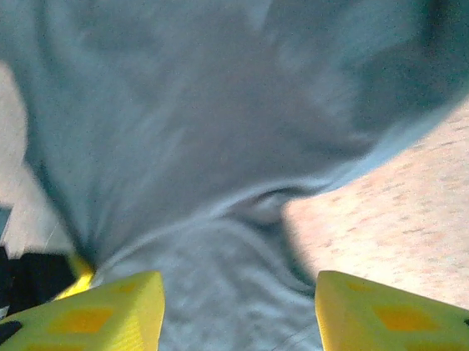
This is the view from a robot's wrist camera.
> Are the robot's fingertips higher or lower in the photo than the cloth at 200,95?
In the photo, the robot's fingertips appear lower than the cloth at 200,95.
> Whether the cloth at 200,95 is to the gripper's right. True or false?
false
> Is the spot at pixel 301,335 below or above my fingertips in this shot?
The spot at pixel 301,335 appears below the fingertips in the shot.
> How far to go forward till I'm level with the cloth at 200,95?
Something like 18.9cm.
